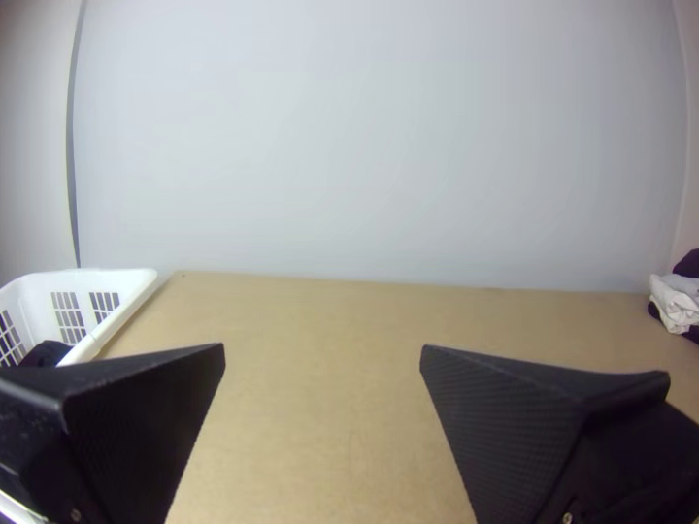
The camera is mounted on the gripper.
Q1. Hey, which is nearer the camera, point 304,339 or point 282,233?
(A) point 282,233 (B) point 304,339
A1. B

Q2. Hey, which is nearer the camera, point 194,352 or point 316,43?
(A) point 316,43 (B) point 194,352
A2. B

Q3. Hey, which is nearer the camera, point 410,259 or point 232,508?
(A) point 410,259 (B) point 232,508
A3. B

Q4. From the camera, how far is point 455,312?
(A) 50.4 centimetres (B) 12.1 centimetres (C) 24.7 centimetres
A4. A

